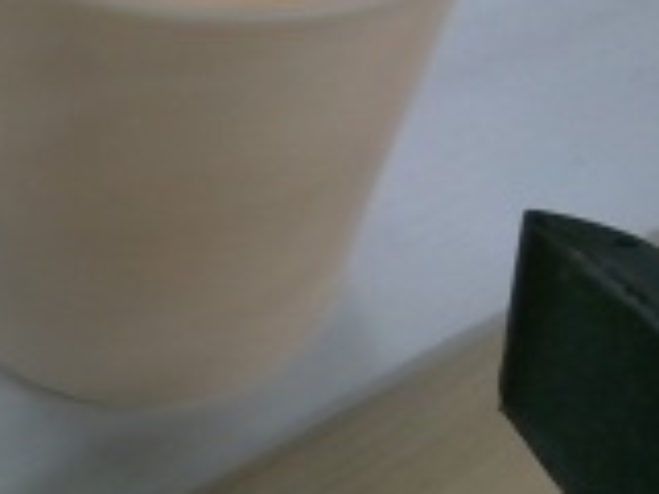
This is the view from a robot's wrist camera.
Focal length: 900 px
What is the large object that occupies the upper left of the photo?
It is a plain beige, cup-like container that tapers towards its base.
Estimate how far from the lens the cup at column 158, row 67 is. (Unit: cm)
roughly 10 centimeters
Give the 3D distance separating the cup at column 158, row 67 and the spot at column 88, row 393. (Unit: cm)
roughly 8 centimeters
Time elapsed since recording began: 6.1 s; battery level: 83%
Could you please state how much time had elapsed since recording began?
The time elapsed since recording began was 6.1 s.
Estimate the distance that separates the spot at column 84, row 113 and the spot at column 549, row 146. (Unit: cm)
roughly 15 centimeters
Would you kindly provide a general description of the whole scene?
The photo is a blurry close-up of a plain beige, cup-like container standing on a whitish surface. A tan surface is visible along the bottom, beyond the edge of the whitish one. A dark, angular piece, probably part of the gripper, extends into view from the right.
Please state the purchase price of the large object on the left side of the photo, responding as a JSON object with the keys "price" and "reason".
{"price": null, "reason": "The price cannot be determined from the photo."}
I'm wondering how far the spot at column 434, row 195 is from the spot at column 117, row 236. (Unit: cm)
roughly 11 centimeters
